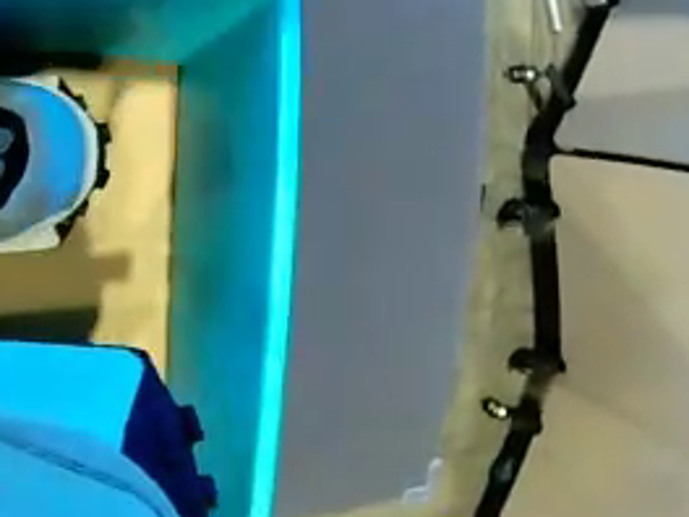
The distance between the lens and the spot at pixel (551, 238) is 1540mm.
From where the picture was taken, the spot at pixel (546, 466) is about 1588mm away.
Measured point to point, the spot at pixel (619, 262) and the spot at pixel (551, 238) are 250mm apart.
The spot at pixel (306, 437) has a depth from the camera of 385mm.
